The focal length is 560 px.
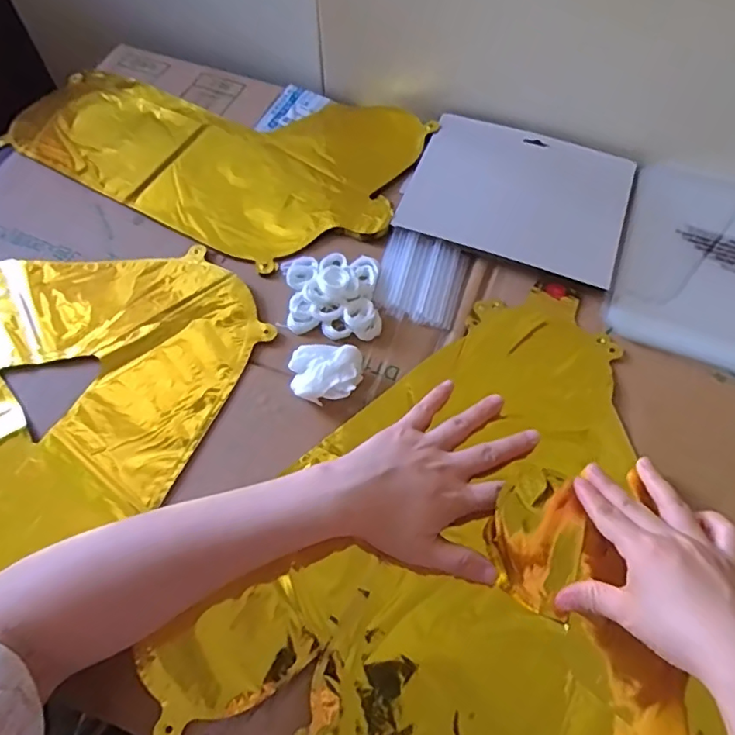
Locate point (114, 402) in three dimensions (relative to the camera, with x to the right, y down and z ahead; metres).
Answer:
(-0.198, 0.028, 0.439)

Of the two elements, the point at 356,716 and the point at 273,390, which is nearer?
the point at 356,716

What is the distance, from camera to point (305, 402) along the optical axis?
0.433 meters

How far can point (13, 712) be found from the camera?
0.283 meters

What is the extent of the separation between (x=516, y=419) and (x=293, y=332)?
0.192 meters

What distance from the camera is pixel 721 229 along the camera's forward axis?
61.9cm

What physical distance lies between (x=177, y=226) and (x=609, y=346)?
0.392 m

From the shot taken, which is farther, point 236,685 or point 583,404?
point 583,404

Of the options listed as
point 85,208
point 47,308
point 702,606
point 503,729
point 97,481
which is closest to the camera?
point 702,606

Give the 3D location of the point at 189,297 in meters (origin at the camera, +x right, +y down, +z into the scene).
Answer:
(-0.150, -0.059, 0.475)

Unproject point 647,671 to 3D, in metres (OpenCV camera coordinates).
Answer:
(0.182, 0.197, 0.366)

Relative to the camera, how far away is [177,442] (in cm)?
42.9

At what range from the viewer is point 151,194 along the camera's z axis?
53.4 centimetres

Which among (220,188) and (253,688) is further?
(220,188)

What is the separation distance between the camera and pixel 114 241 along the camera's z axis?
0.518 meters

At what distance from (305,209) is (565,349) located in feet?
0.871

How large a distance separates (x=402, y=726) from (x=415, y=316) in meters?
0.292

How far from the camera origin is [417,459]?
389mm

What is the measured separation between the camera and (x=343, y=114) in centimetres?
60.2

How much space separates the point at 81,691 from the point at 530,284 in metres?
0.444

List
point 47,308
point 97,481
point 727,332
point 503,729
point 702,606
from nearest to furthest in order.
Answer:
point 702,606 → point 503,729 → point 97,481 → point 47,308 → point 727,332

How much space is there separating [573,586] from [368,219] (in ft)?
1.136

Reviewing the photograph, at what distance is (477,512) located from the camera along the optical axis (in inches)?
15.34
